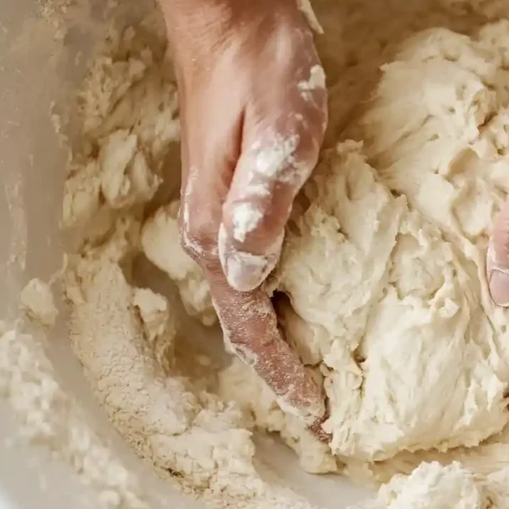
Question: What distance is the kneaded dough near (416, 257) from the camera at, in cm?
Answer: 53.2cm

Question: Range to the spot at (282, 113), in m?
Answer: 0.485m

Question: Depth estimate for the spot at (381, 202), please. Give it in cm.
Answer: 53.3cm

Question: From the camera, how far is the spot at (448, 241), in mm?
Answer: 540mm

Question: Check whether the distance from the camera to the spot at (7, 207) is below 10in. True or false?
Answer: False

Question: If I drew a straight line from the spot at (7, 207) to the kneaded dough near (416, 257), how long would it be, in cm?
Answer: 17.2cm

